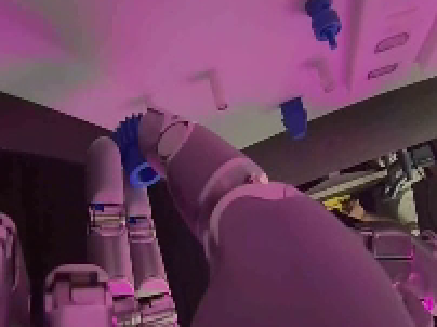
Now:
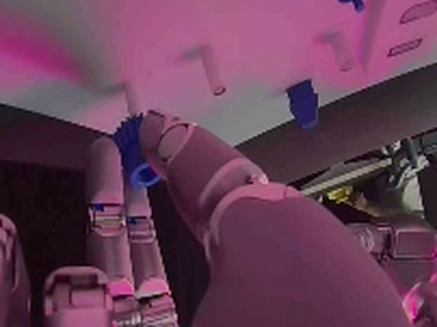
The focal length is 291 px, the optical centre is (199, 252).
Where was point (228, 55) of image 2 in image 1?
[229, 77]
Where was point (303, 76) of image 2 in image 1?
[294, 94]
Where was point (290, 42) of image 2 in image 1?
[281, 67]
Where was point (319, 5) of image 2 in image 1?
[303, 40]
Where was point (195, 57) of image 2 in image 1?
[204, 78]
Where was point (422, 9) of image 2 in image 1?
[394, 40]
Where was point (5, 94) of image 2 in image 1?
[47, 98]
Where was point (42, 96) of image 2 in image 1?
[76, 102]
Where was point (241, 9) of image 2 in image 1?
[240, 43]
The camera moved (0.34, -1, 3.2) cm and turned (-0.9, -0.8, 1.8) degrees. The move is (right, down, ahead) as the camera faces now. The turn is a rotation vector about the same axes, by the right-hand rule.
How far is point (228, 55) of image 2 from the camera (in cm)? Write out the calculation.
Match in image 1: (229, 77)
Lens distortion: too large to triangulate
Depth by eye ≈ 13.9 cm
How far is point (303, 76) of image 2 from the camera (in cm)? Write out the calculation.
Match in image 1: (294, 94)
Lens distortion: too large to triangulate
Depth by eye ≈ 18.1 cm
